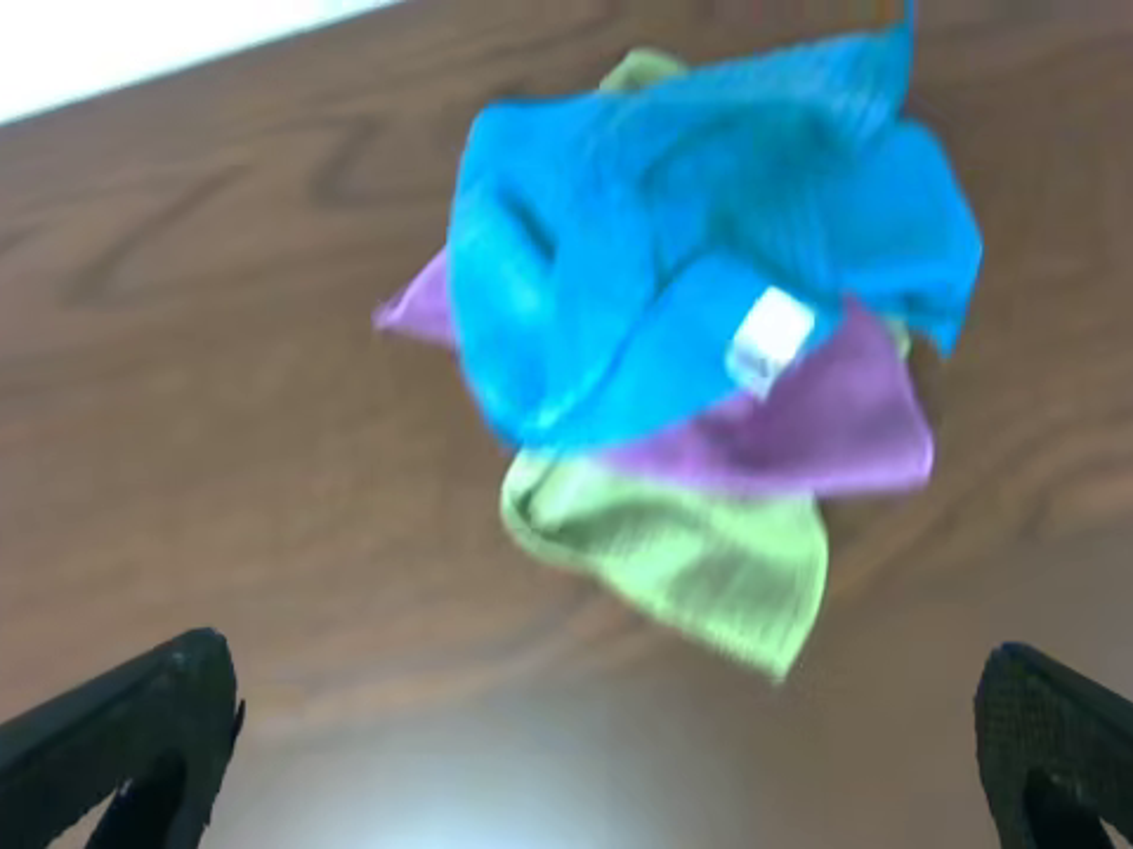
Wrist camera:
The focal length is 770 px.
narrower than 5cm, the white tag? Answer yes or no. -> Yes
I'm wondering how far the purple cloth @ x=834, y=437 is from the blue cloth @ x=704, y=189. Use a full sentence. -> In the real scene, the blue cloth @ x=704, y=189 and the purple cloth @ x=834, y=437 are separated by 11.2cm, point to point.
Can you tell how far the blue cloth @ x=704, y=189 is from the camera? Use a full sentence. -> The blue cloth @ x=704, y=189 has a depth from the camera of 30.7cm.
Measure longest side of the white tag. Use a full sentence. -> Taking its longest dimension, the white tag measures about 3.8cm.
